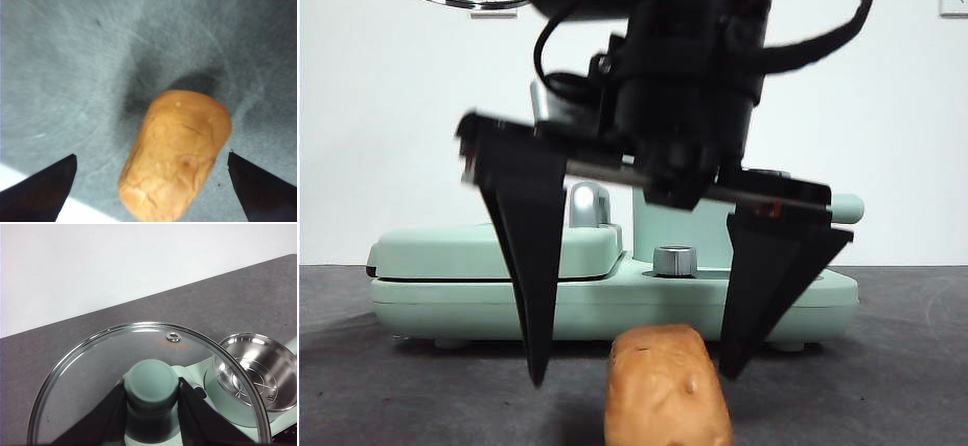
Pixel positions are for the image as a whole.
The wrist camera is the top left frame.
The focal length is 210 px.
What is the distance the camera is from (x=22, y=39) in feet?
0.505

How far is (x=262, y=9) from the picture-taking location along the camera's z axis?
0.130m

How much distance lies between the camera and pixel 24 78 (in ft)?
0.529

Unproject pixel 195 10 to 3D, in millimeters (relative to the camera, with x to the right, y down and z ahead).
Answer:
(28, -64, 135)

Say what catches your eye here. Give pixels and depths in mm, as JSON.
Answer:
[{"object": "potato", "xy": [176, 156], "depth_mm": 108}]

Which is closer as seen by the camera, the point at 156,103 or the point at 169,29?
the point at 156,103

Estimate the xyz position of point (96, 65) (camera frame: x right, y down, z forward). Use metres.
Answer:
(-0.040, -0.033, 0.152)

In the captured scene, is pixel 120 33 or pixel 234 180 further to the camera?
pixel 120 33

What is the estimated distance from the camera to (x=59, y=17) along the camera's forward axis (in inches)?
5.78

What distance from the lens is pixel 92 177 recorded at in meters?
0.176

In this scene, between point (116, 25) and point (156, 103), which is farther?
point (116, 25)

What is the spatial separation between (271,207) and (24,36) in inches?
7.20

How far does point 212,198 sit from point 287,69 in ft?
0.358

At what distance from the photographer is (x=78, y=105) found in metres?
0.161

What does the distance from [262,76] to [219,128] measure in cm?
5.9

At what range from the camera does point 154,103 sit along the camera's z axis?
12.0 centimetres

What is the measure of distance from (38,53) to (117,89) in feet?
0.209

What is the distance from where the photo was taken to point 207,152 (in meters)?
0.106
